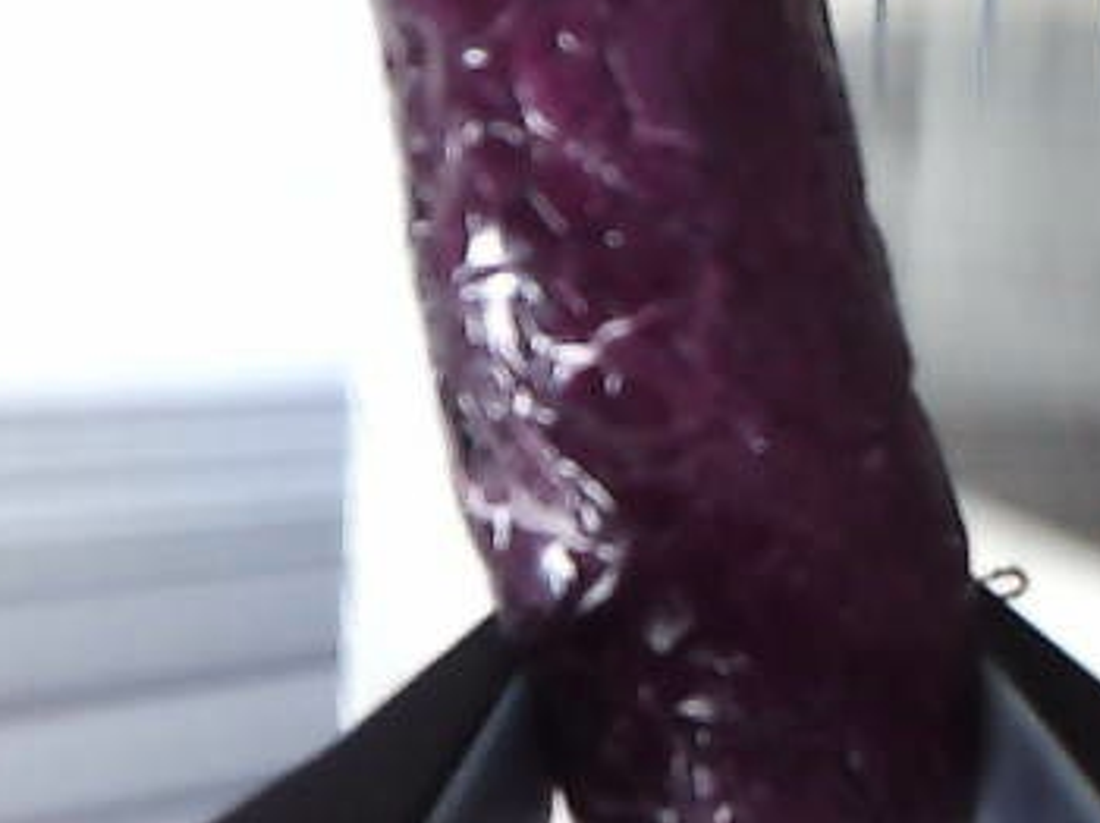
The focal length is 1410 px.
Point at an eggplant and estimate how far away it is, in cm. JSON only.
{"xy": [649, 224], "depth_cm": 9.8}
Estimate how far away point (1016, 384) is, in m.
0.293
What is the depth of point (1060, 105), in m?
0.279
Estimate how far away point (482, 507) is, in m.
0.104
